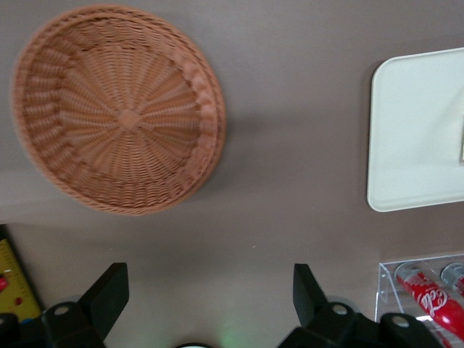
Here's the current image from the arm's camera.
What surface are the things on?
A plain grey-brown surface

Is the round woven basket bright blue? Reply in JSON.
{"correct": false, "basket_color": "light reddish-brown"}

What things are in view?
A round woven basket, a white tray, red cans in a clear container, part of a yellow and black object, and black gripper fingers.

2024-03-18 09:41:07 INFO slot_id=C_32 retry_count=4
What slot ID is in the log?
C_32

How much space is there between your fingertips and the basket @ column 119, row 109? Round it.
35 centimetres

